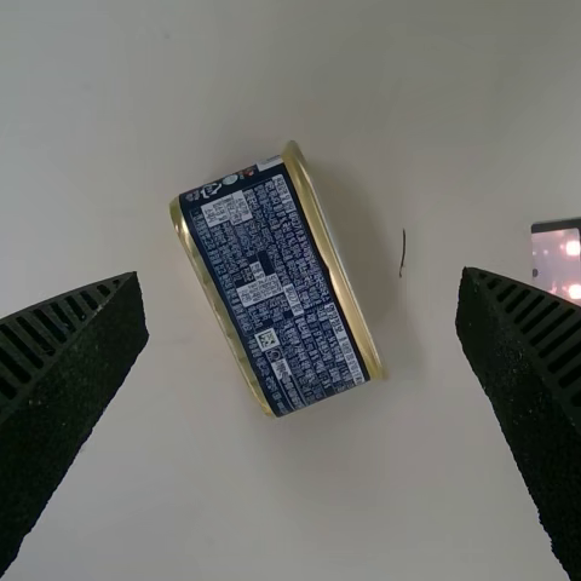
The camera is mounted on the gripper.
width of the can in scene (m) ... 0.048
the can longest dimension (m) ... 0.089
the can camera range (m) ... 0.169
